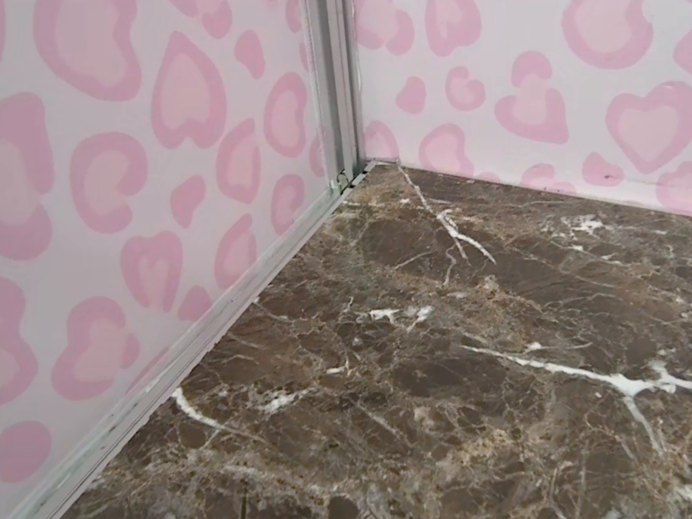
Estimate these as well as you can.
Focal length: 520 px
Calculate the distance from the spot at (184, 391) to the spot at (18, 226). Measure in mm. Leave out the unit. 121
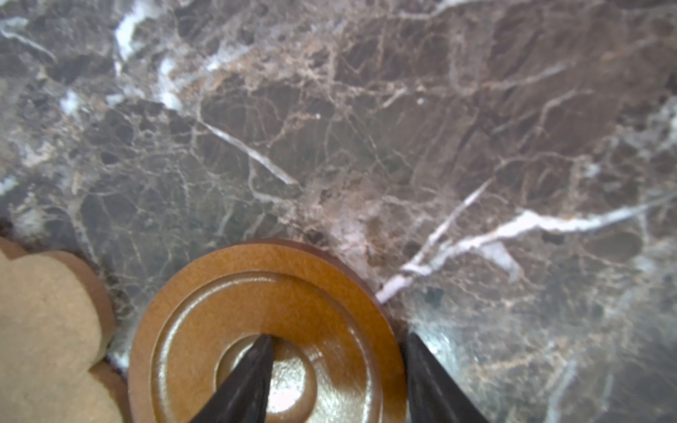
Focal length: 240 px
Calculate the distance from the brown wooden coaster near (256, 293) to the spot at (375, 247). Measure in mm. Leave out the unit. 48
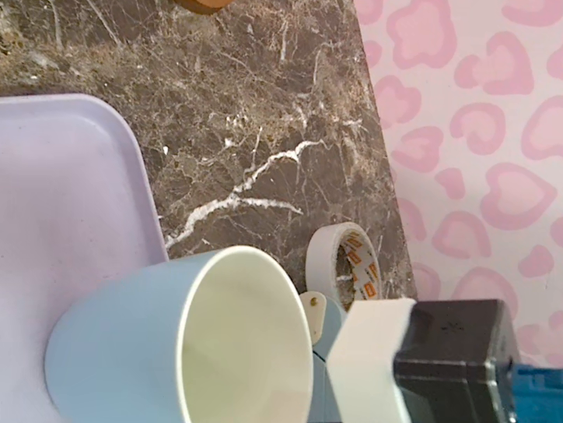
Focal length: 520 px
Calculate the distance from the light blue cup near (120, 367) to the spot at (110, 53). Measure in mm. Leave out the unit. 189
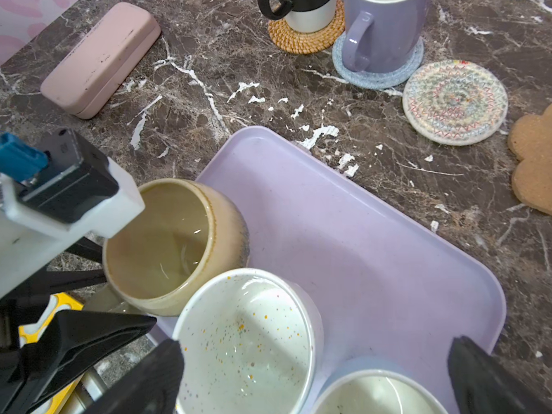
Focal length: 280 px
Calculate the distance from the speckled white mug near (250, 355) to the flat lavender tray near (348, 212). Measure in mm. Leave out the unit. 149
